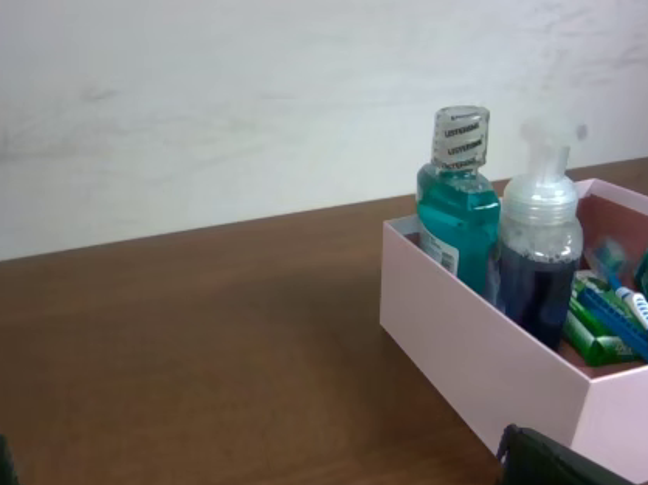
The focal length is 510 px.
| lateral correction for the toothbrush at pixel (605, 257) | Right. |
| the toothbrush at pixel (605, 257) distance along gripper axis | 12 in. |
